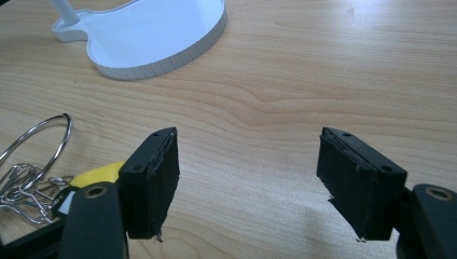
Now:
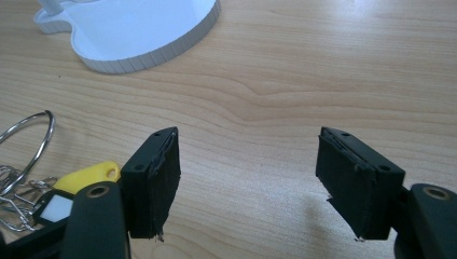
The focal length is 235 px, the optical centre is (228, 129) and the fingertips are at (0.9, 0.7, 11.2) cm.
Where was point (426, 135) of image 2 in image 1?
[419, 141]
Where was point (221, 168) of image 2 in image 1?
[226, 169]
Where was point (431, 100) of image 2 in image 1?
[425, 108]
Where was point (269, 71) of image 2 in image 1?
[273, 79]
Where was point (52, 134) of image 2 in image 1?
[69, 135]
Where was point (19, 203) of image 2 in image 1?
[40, 198]
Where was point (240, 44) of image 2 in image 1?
[246, 54]
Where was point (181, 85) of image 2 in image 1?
[189, 92]
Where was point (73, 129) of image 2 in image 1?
[88, 132]
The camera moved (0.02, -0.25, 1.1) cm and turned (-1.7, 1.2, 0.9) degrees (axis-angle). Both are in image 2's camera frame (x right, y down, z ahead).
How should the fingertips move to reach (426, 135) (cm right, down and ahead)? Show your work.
In image 1: (419, 141)
Lens distortion: small
With the camera's turn undone = (419, 141) rotated by (1.7, -1.2, -0.9) degrees = (411, 131)
Shift in x = 411 - 426 = -15 px
Pixels from centre = 411 - 228 = 183 px
Depth = (focal length * move right - pixels from centre * move ahead) / shift = (235 * 0.02 - 183 * 1.1) / (-15) = (4.7 - 201.3) / (-15) = -196.6 / (-15) = 13.1 cm
Right of the camera ~ 11.2 cm
Down from the camera ~ 0.4 cm
Offset = (right, down, depth) - fingertips = (11.2, 0.4, 13.1) - (0.9, 0.7, 11.2) = (10.3, -0.3, 1.9) cm
Would the fingertips close on that exact spot? no
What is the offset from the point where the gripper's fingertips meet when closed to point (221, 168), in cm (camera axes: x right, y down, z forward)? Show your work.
In image 1: (226, 169)
Lens distortion: small
With the camera's turn undone = (226, 169) rotated by (1.7, -1.2, -0.9) degrees = (222, 162)
Shift in y = 162 - 168 = -6 px, too small to triangulate
Depth by eye ~ 14.9 cm
Right of the camera = (x - centre x) * depth / focal length = (221 - 228) * 14.9 / 235 = -0.4 cm
Down from the camera = (y - centre y) * depth / focal length = (168 - 129) * 14.9 / 235 = 2.5 cm
Offset = (right, down, depth) - fingertips = (-0.4, 2.5, 14.9) - (0.9, 0.7, 11.2) = (-1.3, 1.8, 3.7) cm
Would the fingertips close on that exact spot? no
